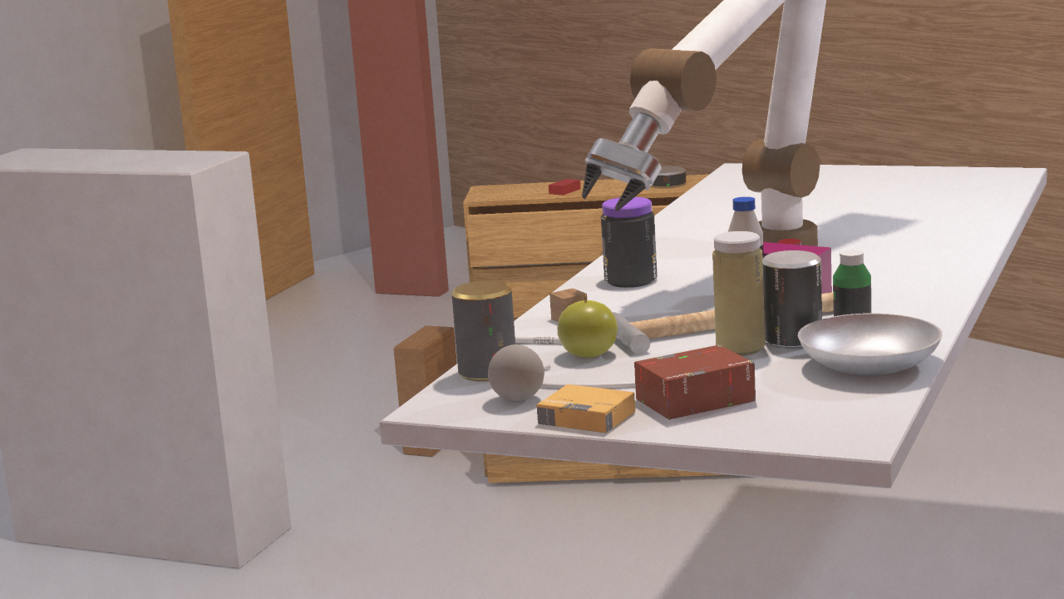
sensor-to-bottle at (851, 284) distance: 2.2m
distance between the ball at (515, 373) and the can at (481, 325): 0.1m
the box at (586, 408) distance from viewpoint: 1.9m
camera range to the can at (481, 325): 2.1m
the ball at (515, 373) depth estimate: 2.0m
